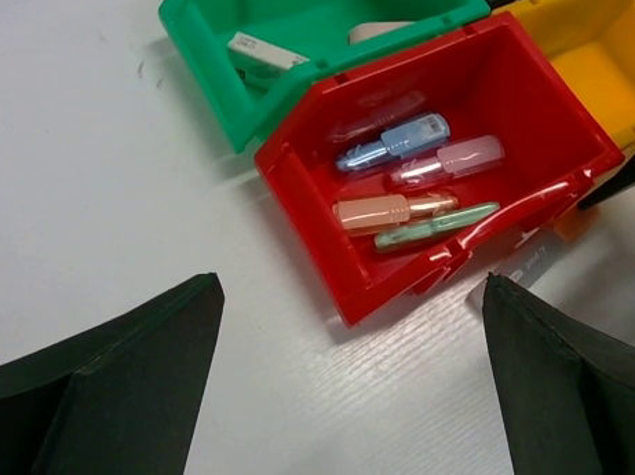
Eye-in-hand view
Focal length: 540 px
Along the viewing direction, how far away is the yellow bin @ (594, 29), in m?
0.442 m.
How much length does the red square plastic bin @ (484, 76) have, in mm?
180 mm.
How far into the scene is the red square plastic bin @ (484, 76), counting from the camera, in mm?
367 mm.
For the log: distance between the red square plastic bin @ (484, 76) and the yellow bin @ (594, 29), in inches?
5.6 in.
